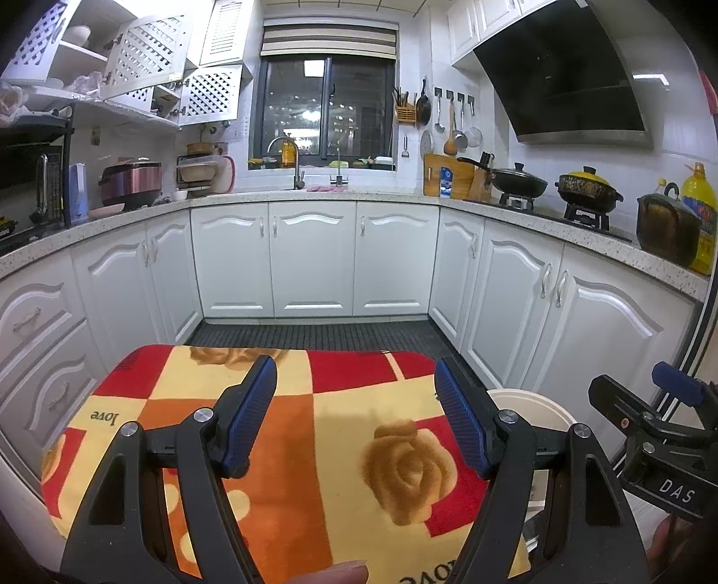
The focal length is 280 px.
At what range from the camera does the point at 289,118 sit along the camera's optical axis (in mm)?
1744

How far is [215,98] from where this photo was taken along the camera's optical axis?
1220 millimetres

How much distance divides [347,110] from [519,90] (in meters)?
1.284

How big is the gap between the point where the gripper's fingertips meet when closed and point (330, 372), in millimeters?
298

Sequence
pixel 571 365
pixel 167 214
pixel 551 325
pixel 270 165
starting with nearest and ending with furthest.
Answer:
pixel 571 365 < pixel 551 325 < pixel 167 214 < pixel 270 165

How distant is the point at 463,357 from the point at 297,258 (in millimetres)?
982

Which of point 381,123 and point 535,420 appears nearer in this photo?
point 535,420

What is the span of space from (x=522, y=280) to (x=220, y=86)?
1.898 meters

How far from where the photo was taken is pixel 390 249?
1.494m

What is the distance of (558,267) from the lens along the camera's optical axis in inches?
25.18

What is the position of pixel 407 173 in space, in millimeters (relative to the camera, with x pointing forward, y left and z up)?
(1866, -383, 881)

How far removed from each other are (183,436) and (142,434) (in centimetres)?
1.7

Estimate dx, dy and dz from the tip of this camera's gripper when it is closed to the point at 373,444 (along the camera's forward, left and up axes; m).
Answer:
(0.156, -0.021, -0.140)

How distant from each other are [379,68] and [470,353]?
2168 millimetres

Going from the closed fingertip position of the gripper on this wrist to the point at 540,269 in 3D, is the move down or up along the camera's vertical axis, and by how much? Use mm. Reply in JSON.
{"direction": "up", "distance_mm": 111}

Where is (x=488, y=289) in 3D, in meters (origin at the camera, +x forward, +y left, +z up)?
(1.030, -0.536, 0.018)

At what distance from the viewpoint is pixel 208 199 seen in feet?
4.100

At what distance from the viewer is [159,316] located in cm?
97.9

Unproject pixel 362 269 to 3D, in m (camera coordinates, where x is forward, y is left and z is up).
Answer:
(1.521, -0.039, 0.133)

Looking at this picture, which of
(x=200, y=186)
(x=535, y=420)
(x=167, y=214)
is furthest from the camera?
(x=200, y=186)

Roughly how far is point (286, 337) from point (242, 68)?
173.7 centimetres

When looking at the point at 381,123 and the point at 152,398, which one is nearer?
the point at 152,398

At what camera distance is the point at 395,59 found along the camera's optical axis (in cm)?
155.4

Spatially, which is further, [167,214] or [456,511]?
[167,214]

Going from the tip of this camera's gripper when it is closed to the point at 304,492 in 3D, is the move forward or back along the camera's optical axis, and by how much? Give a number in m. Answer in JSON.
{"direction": "forward", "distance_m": 0.092}

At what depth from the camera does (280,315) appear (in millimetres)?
1560

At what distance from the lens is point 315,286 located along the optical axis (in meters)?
1.524
